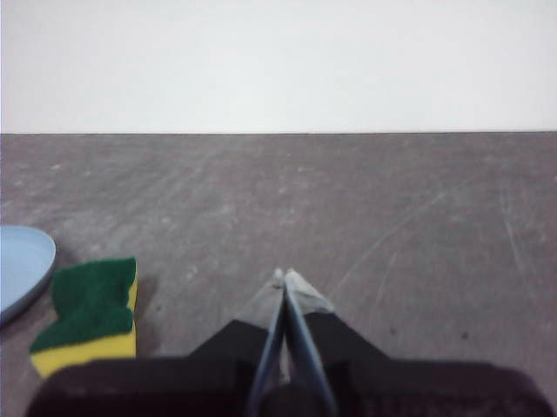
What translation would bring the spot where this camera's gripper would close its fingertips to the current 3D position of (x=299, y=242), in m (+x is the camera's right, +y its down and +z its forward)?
(0.016, 0.013, 0.293)

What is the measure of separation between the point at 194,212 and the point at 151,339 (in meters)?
0.22

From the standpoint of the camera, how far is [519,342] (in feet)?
0.95

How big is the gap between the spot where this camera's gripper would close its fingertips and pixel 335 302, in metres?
0.22

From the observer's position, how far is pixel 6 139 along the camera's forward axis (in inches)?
33.66

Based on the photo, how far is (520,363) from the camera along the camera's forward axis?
27.3 centimetres

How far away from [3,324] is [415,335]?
33.2 cm

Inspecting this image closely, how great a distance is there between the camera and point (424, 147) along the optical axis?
26.73 inches

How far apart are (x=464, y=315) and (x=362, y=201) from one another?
218 mm

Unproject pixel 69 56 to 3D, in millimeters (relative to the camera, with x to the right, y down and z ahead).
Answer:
(-435, -305, 793)

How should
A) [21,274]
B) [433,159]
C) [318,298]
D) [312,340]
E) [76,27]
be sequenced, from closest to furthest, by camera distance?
1. [312,340]
2. [318,298]
3. [21,274]
4. [433,159]
5. [76,27]

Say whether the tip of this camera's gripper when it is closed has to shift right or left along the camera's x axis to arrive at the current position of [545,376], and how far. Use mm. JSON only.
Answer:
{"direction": "right", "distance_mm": 174}

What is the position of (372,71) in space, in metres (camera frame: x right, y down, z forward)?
(0.159, -0.250, 0.723)

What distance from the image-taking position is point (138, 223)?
48.4 centimetres

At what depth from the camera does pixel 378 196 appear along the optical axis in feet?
1.69

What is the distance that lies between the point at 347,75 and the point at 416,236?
1.361ft

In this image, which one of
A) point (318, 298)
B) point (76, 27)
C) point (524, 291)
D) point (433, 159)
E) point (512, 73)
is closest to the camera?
point (318, 298)

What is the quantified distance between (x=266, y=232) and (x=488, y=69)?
0.53 meters

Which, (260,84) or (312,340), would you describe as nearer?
(312,340)

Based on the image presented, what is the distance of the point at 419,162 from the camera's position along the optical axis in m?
0.62

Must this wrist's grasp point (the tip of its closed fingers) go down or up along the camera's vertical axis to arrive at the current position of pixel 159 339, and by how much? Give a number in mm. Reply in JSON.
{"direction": "down", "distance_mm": 79}

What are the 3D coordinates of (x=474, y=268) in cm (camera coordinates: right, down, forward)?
(17.7, 5.8, 36.9)

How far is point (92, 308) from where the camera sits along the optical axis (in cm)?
29.5

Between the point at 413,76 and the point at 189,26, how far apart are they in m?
0.42

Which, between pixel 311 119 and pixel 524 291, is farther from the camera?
pixel 311 119

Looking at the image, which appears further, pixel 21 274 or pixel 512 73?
pixel 512 73

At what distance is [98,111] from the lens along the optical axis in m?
0.84
